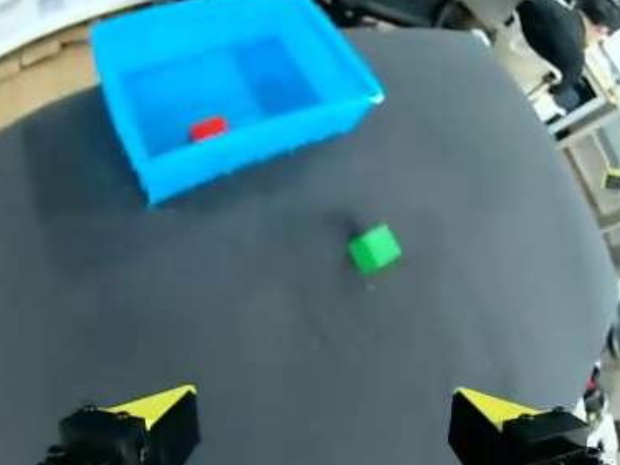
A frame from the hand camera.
If the green cube at (374, 249) were turned to face the red cube at (207, 129), would it be facing to the right or left in the photo? left
Which would survive longer if the image were gradually cropped from the right: the green cube at (374, 249) or the red cube at (207, 129)? the red cube
Zoomed in at the top of this image and scrolling down, which of the red cube at (207, 129) or the green cube at (374, 249) comes into view first? the red cube
